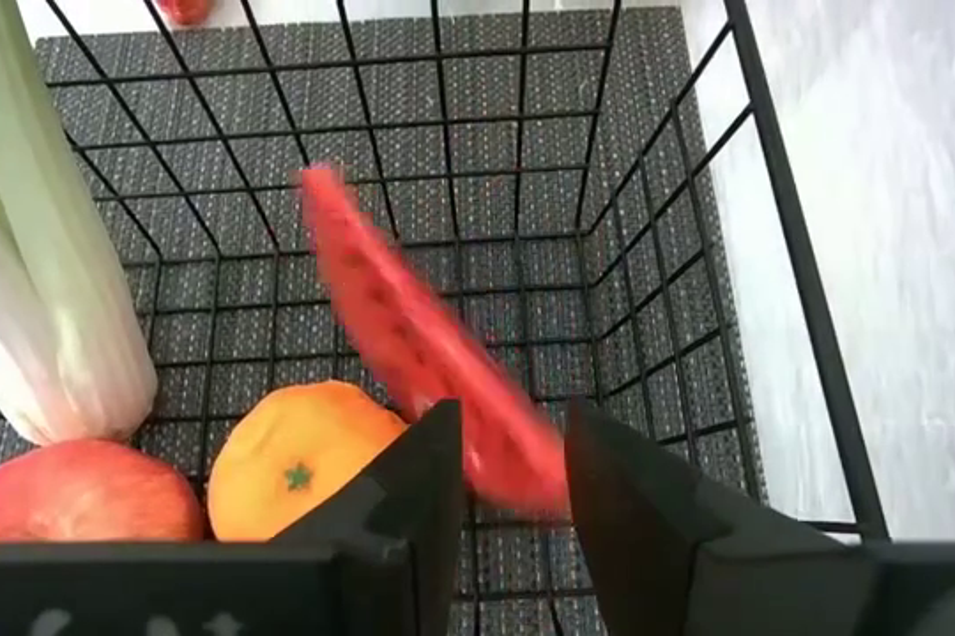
In which vertical direction within the image would the gripper move toward the apple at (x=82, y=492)?

Down

Tell me: which way should the gripper move sideways to avoid the apple, left or right?

Right

Pretend the robot grabs the apple and brings it to the orange fruit at (x=313, y=431). Does the gripper carry it left or right in the frame?

Right

In the photo, which way is toward the orange fruit at (x=313, y=431) for the gripper, vertically speaking?

Down

Will the fingertips stop short of the orange fruit at (x=313, y=431) if the gripper is pushed forward 15 cm? True or false?

False

